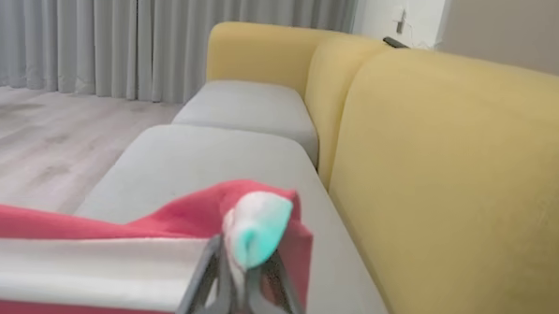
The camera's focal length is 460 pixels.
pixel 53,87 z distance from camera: 11.7 feet
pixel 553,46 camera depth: 3.5 feet
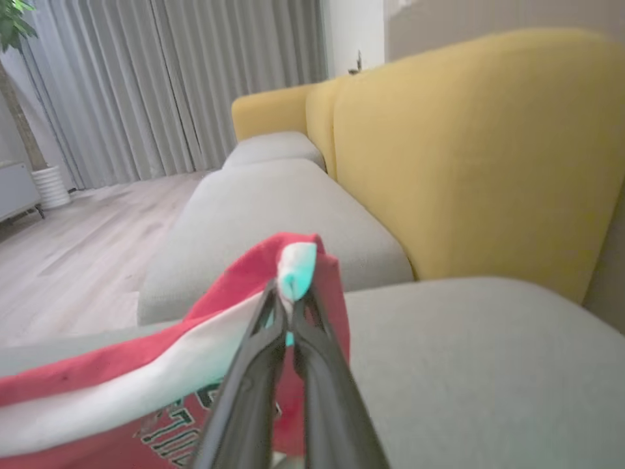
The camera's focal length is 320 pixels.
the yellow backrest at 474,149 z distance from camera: 1.7 feet
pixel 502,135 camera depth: 1.6 feet
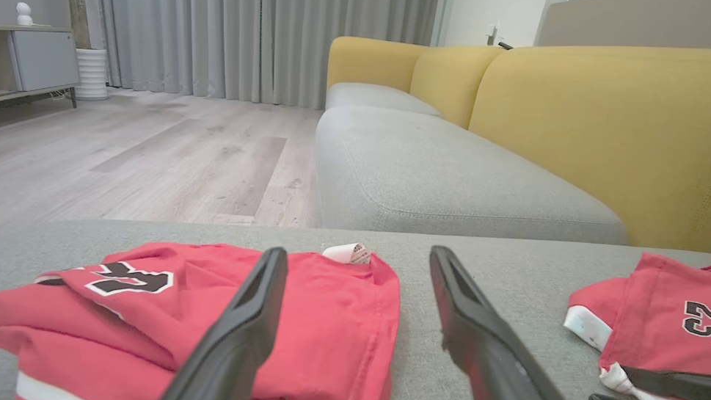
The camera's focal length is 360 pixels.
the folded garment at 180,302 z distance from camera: 0.6 feet
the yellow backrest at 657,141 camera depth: 2.3 feet
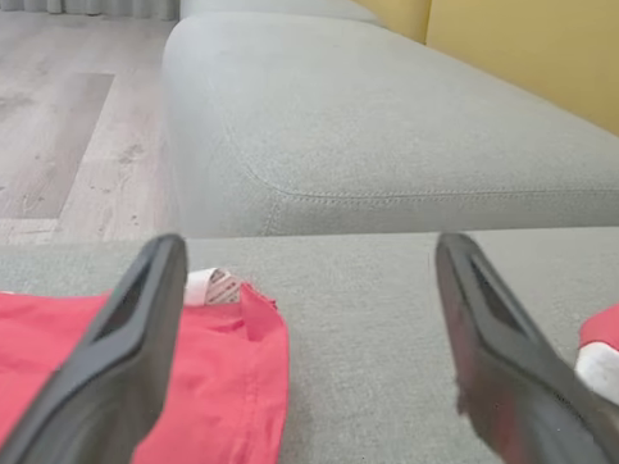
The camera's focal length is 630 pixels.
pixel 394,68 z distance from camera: 3.2 feet
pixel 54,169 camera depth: 4.6 feet
